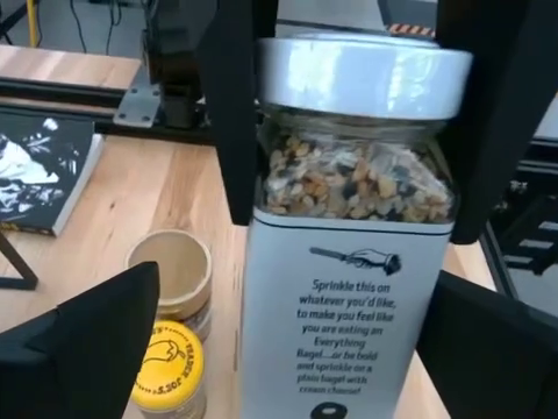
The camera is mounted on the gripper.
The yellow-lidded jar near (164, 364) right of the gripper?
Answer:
no
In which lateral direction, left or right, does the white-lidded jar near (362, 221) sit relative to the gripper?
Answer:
right
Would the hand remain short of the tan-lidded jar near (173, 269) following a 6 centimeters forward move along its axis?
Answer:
yes
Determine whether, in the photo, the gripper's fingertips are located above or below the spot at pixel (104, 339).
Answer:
above
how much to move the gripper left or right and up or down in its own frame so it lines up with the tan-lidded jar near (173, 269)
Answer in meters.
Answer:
left 0.056 meters, down 0.064 meters
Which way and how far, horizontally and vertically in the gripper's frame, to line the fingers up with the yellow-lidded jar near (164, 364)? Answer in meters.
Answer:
left 0.054 meters, down 0.096 meters
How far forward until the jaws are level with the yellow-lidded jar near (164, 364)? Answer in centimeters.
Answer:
7.2 centimeters
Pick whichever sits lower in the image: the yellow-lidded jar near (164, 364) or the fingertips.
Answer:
the yellow-lidded jar near (164, 364)
